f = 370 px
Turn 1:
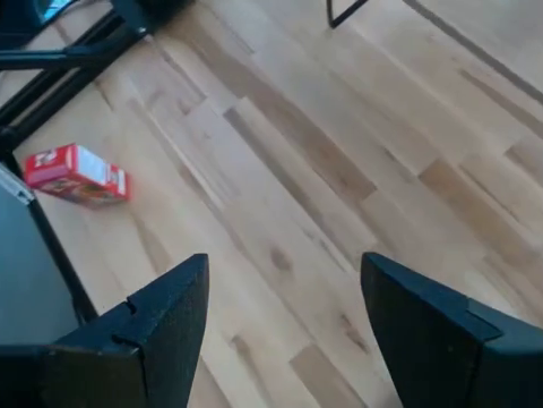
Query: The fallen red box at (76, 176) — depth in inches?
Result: 17.3
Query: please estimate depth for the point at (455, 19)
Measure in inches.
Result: 19.7
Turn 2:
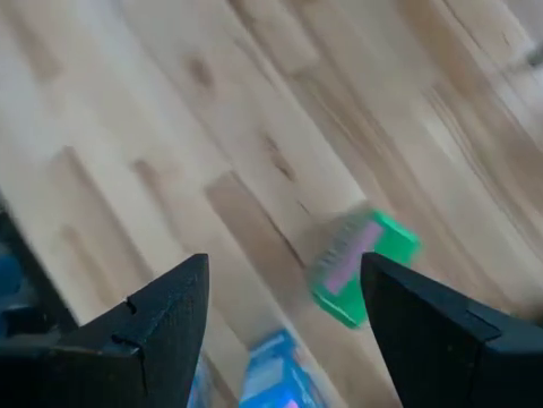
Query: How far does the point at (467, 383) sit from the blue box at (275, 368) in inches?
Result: 9.3
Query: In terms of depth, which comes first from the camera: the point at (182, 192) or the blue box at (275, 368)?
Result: blue box at (275, 368)
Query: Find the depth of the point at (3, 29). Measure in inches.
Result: 15.1
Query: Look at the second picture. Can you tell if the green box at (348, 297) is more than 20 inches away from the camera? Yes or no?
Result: no
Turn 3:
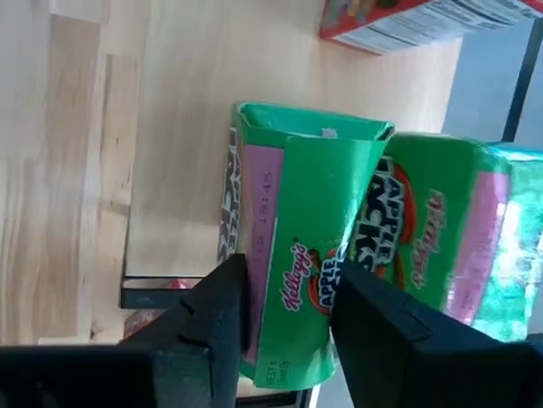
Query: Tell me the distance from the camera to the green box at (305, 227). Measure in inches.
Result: 3.4
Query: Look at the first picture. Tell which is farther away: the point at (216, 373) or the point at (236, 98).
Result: point at (236, 98)
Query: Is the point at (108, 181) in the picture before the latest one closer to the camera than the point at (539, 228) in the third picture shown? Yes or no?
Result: no
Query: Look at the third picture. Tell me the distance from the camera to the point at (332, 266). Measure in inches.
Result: 3.5
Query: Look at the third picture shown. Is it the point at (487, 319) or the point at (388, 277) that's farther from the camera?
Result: point at (388, 277)
